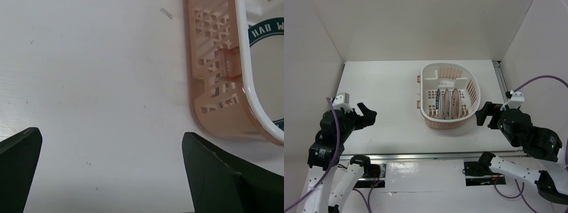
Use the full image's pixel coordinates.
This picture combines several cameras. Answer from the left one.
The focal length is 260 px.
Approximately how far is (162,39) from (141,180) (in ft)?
0.89

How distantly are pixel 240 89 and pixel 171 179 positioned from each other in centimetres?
19.6

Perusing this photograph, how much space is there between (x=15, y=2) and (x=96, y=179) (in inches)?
12.02

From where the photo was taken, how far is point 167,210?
448 mm

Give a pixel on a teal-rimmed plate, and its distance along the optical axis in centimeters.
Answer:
(281, 87), 43.3 centimeters

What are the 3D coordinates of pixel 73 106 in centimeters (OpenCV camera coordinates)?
(-10.8, 0.0, 40.9)

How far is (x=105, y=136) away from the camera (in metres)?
0.42

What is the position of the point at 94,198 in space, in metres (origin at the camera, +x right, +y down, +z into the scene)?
(-0.073, 0.141, 0.396)

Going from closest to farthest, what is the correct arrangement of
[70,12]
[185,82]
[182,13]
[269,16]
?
[70,12] → [185,82] → [182,13] → [269,16]

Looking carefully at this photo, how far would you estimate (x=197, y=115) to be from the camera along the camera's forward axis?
494 millimetres

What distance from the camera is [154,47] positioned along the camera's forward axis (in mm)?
504

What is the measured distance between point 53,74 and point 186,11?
0.32 meters

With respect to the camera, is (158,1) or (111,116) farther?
(158,1)

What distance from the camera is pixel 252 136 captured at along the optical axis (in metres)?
0.42

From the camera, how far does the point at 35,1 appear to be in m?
0.41

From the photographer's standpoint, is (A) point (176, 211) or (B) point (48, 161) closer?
(B) point (48, 161)

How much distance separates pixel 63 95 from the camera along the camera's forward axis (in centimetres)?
40.5

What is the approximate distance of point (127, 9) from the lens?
1.614 ft
